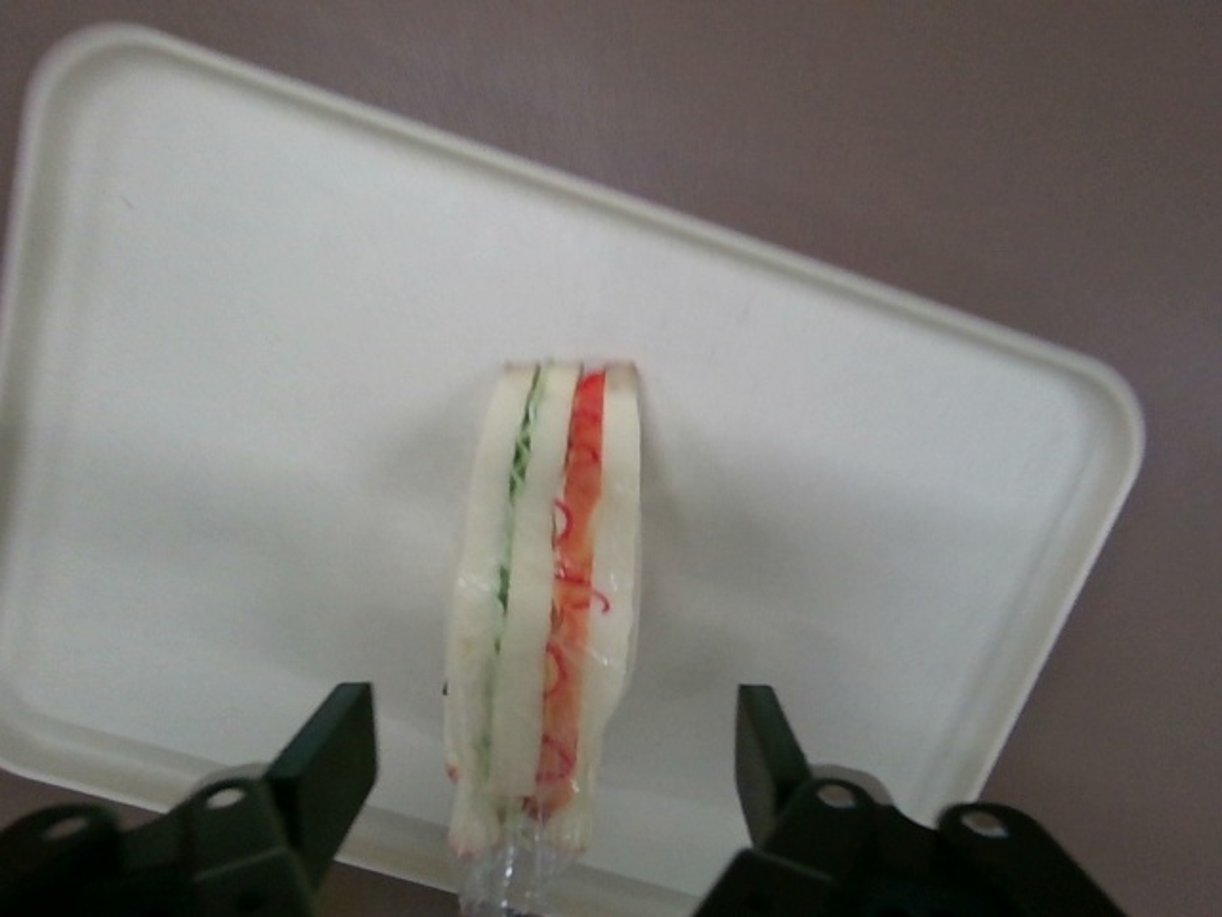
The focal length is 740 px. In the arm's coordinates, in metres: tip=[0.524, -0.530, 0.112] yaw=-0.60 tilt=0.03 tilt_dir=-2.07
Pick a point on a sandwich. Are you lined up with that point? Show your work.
Sandwich: at (545, 610)
Spot straight below the gripper: (571, 627)
Error right in the image ≈ -0.006 m
Error up in the image ≈ 0.005 m
Image right, in the arm's axes = (cos(yaw), sin(yaw)) = (cos(-0.60), sin(-0.60)) = (0.825, -0.565)
Image up, in the arm's axes = (-sin(yaw), cos(yaw)) = (0.565, 0.825)
Move = error right × image right + error up × image up = -0.006 × (0.825, -0.565) + 0.005 × (0.565, 0.825) = (-0.002, 0.008) m
Target = tip + move = (0.524, -0.530) + (-0.002, 0.008) = (0.522, -0.522) m
Length of the move = √((-0.002)² + 0.008²) = 0.008 m
Lined up (within 0.02 m)? 0.008 < 0.02, so yes
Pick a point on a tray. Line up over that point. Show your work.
Tray: at (228, 383)
Spot straight below the gripper: (571, 627)
Error right in the image ≈ -0.119 m
Error up in the image ≈ 0.064 m
Image right, in the arm's axes = (cos(yaw), sin(yaw)) = (cos(-0.60), sin(-0.60)) = (0.825, -0.565)
Image up, in the arm's axes = (-sin(yaw), cos(yaw)) = (0.565, 0.825)
Move = error right × image right + error up × image up = -0.119 × (0.825, -0.565) + 0.064 × (0.565, 0.825) = (-0.062, 0.120) m
Target = tip + move = (0.524, -0.530) + (-0.062, 0.120) = (0.462, -0.410) m
Length of the move = √((-0.062)² + 0.120²) = 0.135 m
Already lined up (within 0.02 m)? 0.135 ≥ 0.02, so no
